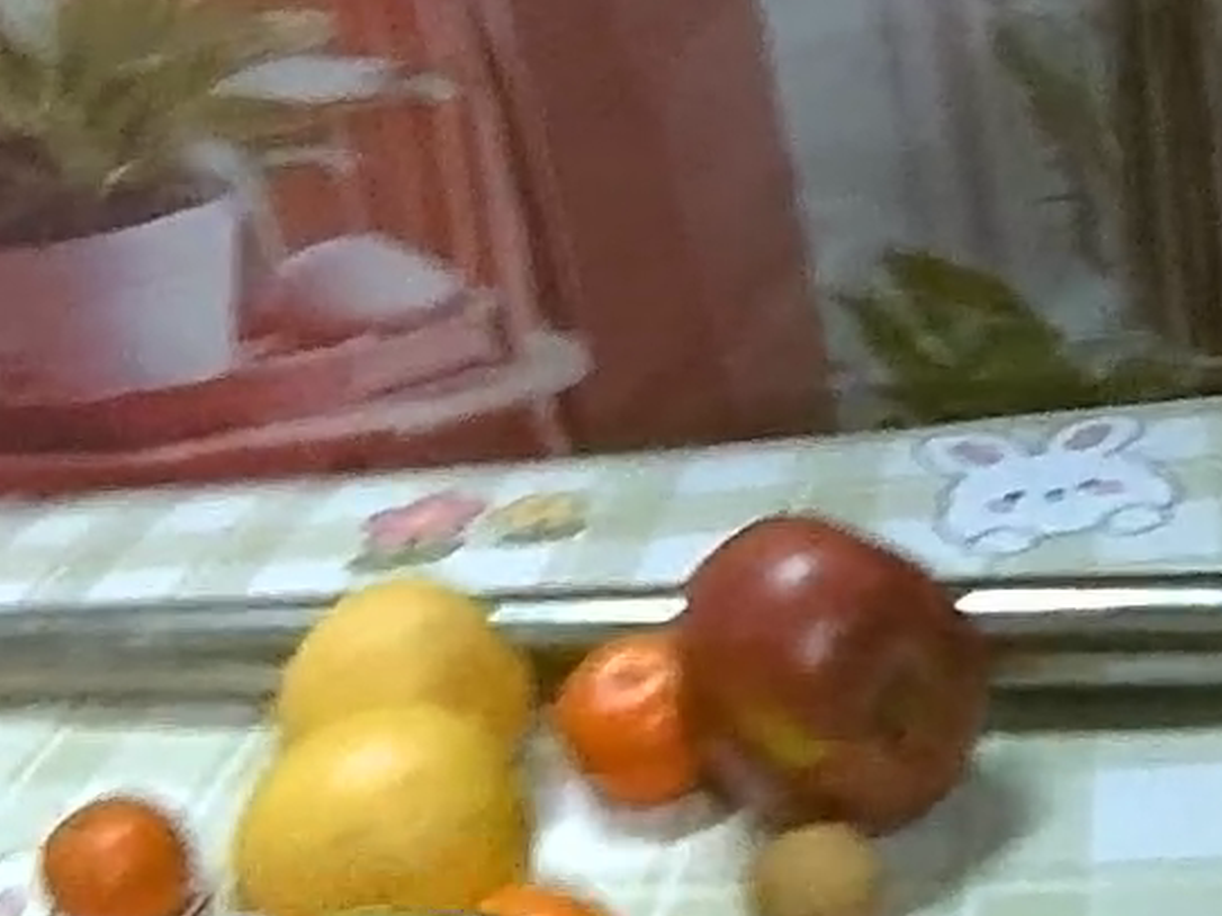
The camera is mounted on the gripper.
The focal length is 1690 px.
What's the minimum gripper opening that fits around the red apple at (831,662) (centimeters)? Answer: The red apple at (831,662) is roughly 6.4 centimeters across.
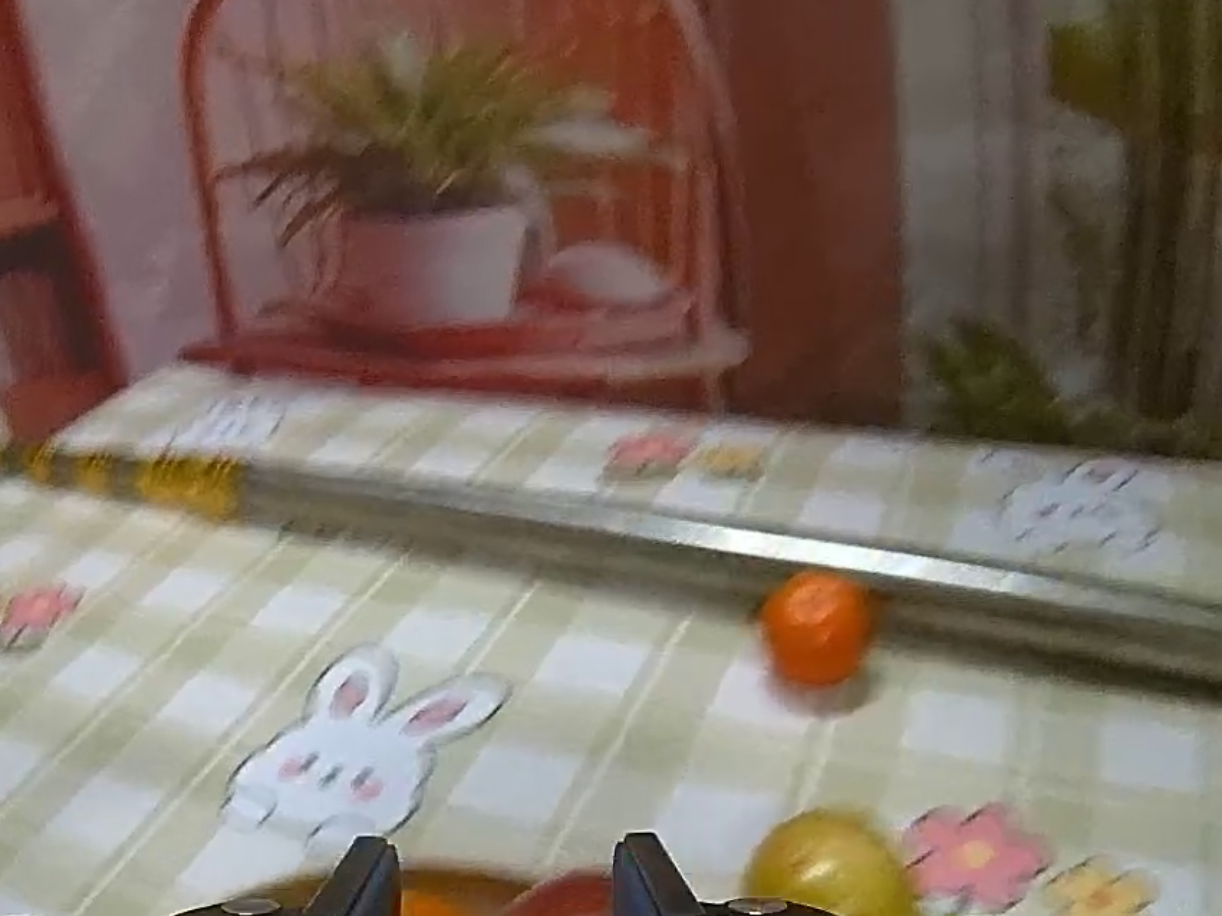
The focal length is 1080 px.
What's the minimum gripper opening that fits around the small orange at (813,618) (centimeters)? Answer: The small orange at (813,618) is roughly 3.8 centimeters across.
